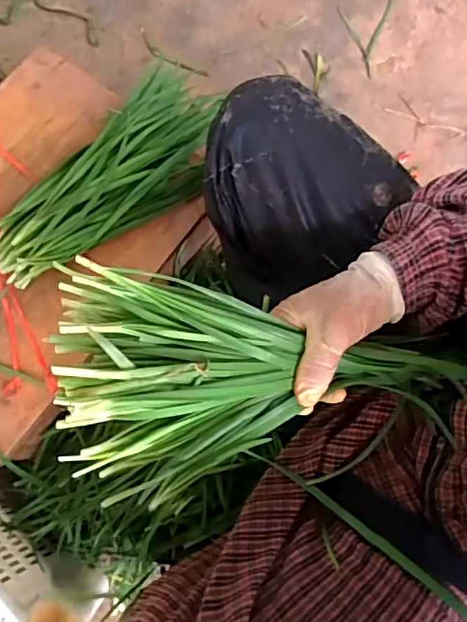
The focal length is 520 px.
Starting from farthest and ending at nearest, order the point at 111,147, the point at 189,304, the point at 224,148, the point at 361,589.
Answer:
the point at 111,147
the point at 224,148
the point at 361,589
the point at 189,304

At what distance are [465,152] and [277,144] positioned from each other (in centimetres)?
63.9

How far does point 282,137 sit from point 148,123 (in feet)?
0.857

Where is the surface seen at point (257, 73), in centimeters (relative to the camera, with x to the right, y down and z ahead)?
(4.6, -44.9, 101.1)

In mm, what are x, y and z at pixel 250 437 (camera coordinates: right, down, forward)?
(13, 99, 399)

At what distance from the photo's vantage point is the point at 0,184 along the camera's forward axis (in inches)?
26.33

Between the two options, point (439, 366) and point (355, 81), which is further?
point (355, 81)

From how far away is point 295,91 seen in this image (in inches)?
18.64

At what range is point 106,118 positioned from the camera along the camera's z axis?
675 mm

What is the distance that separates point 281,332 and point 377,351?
8.5 centimetres

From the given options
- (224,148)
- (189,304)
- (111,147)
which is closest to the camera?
(189,304)

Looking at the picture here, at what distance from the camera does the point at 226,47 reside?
1.012 meters

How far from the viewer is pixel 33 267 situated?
0.586m

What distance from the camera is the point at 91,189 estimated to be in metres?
0.618

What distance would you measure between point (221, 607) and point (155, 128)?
0.541 metres

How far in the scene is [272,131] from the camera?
0.466 m

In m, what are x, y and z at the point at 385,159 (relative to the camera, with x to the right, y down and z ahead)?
(0.142, -0.141, 0.488)

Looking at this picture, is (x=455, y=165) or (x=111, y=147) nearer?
(x=111, y=147)

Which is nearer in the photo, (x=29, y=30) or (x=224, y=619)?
(x=224, y=619)

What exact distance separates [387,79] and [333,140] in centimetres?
61.9

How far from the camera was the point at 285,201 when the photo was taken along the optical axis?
19.01 inches

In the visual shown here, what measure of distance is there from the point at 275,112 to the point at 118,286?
21.9 cm

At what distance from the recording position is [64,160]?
0.666m
